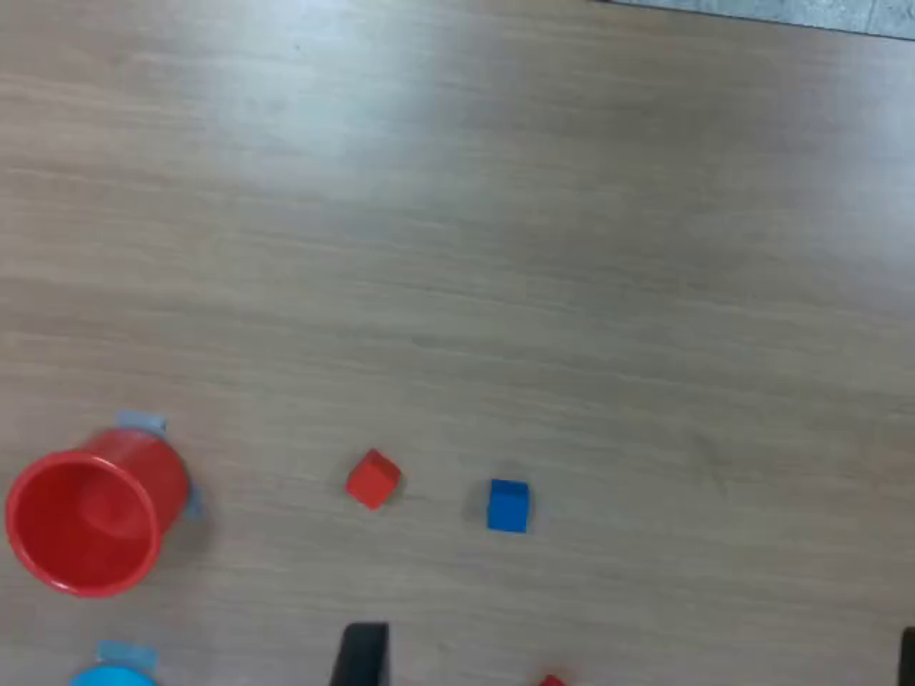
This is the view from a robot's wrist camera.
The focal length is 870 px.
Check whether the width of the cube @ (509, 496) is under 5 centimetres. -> Yes.
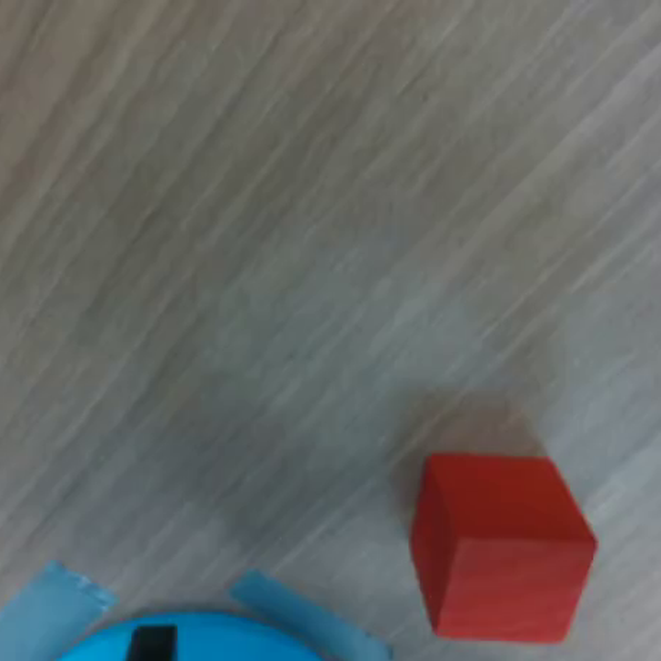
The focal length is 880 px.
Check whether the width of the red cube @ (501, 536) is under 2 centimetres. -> No.
